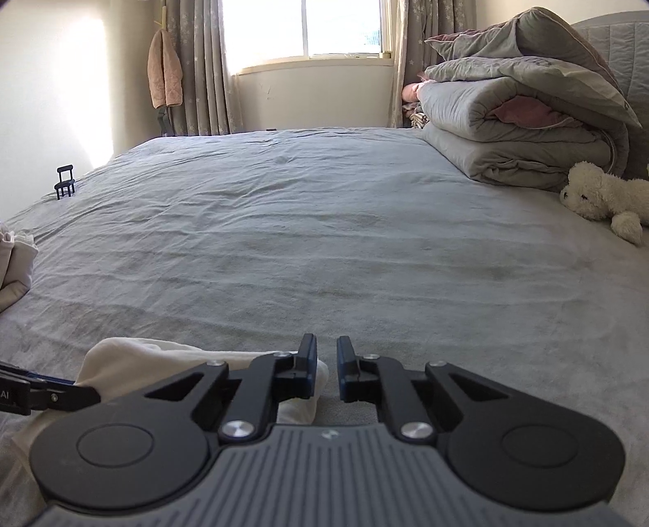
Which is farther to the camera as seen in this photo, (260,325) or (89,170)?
(89,170)

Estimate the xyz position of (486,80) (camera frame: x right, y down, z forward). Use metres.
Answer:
(0.384, -0.440, 0.557)

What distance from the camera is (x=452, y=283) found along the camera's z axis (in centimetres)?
28.9

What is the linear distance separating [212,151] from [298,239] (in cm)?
84.2

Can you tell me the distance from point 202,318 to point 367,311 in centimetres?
14.6

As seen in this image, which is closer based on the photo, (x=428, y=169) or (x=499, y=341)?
(x=499, y=341)

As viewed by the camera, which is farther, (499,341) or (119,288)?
(119,288)

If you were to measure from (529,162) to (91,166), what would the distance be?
241.5 cm

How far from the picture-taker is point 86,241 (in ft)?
1.36

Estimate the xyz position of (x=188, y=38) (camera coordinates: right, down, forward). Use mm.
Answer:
(-1134, -1875, 1828)

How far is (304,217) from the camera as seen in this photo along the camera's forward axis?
43.8 centimetres

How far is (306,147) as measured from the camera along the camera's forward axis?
0.90 meters

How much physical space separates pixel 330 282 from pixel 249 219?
205 mm

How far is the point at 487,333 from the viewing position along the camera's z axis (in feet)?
0.74

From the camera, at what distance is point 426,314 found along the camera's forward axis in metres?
0.25

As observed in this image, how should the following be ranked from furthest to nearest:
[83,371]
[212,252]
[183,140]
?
[183,140] > [212,252] > [83,371]

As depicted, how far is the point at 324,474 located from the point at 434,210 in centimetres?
44.7

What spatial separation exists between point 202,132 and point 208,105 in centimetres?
23.7

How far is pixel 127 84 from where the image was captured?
173.7 cm

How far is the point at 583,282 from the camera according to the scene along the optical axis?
0.27m

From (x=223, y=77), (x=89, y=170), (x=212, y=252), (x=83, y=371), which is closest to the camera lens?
(x=83, y=371)

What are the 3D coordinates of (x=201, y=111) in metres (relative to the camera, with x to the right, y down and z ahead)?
(-1.024, -1.269, 2.174)

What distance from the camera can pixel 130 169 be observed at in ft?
3.12
